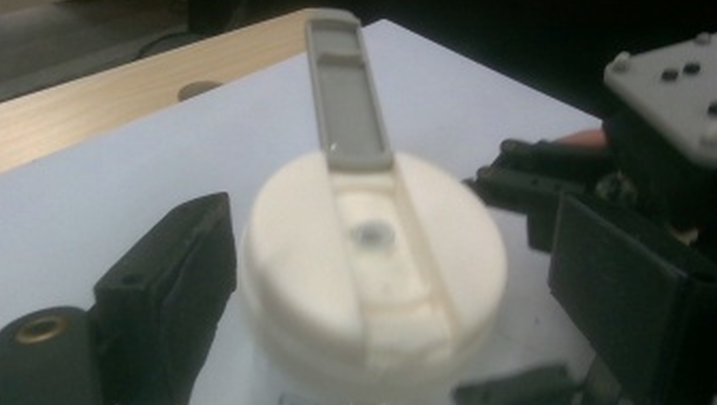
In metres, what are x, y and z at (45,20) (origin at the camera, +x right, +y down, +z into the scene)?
(-1.149, -0.670, 1.647)

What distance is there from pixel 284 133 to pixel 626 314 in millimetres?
308

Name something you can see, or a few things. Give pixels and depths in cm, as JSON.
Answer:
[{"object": "wide cream lid", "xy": [376, 256], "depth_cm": 13.5}]

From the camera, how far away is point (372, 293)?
126 millimetres

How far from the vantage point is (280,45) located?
1.659 ft

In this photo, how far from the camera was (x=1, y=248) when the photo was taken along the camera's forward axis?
0.789 feet

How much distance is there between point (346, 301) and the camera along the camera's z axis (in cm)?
12.1

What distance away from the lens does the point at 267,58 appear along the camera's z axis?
48.0 centimetres

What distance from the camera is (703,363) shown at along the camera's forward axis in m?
0.069

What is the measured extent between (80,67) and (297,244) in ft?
5.574

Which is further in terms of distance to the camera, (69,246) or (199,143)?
(199,143)

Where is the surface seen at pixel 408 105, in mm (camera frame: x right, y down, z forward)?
(45, -89, 424)

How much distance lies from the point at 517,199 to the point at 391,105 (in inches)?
8.81

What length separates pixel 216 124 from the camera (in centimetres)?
34.9

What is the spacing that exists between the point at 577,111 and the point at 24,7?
1.477 meters

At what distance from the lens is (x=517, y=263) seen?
1.005 ft

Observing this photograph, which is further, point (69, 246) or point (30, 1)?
point (30, 1)

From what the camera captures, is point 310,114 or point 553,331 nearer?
point 553,331
